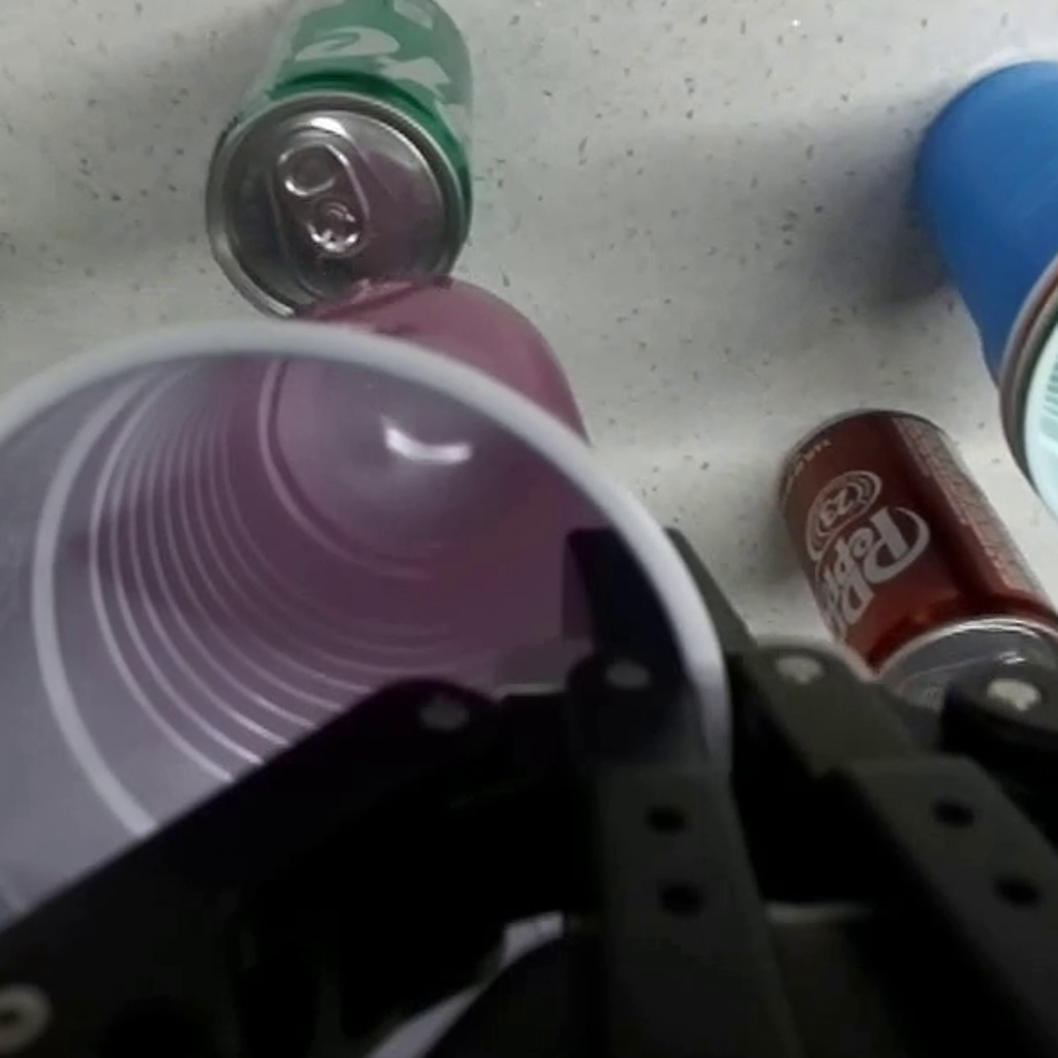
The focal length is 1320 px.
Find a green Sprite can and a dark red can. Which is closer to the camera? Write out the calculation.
Green Sprite can: at (339, 173), depth ≈ 26.9 cm
Dark red can: at (938, 610), depth ≈ 34.1 cm
Depths: 26.9 < 34.1
Closer: green Sprite can
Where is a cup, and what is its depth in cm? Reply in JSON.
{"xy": [234, 529], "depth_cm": 21.6}
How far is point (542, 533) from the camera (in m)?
0.220
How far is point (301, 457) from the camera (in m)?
0.228
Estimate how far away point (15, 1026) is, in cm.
8.5
